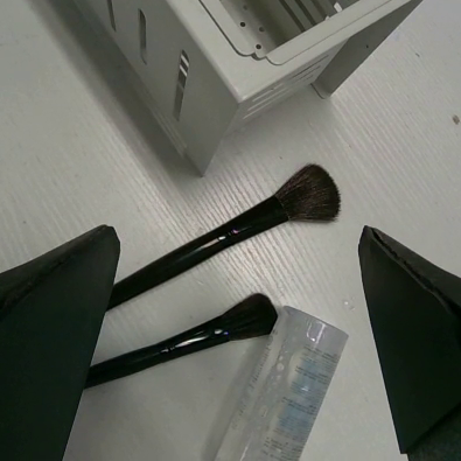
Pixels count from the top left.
Depth estimate for the slotted off-white box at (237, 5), please. I need it in centimeters. Tell me briefly.
Roughly 28.8 centimeters.
Relative to the gripper, how far over to the left or right is the slotted off-white box in centimeters? Tell me briefly.
Estimate: 0.7 centimeters to the left.
I need to line up with the black fan brush at (252, 318). How far sideways in centimeters? Tell me briefly.
About 0.4 centimeters to the right, I think.
